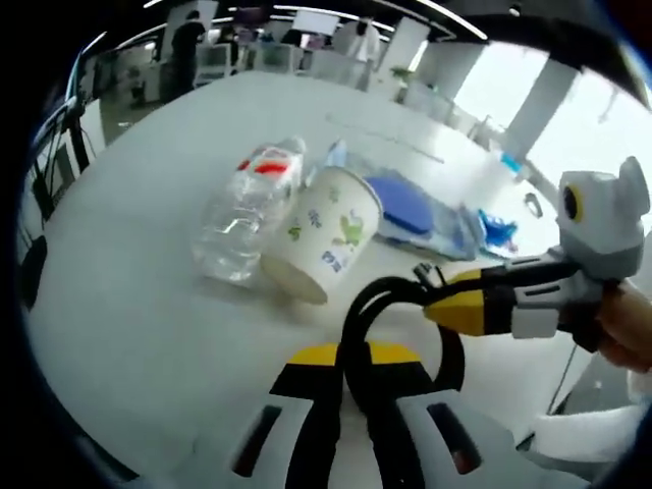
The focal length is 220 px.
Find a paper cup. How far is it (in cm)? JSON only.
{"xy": [320, 239], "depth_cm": 12.5}
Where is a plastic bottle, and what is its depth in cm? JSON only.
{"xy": [246, 211], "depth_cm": 13.3}
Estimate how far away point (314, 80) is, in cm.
69.6
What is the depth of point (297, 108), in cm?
40.4
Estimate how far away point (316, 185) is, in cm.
14.5
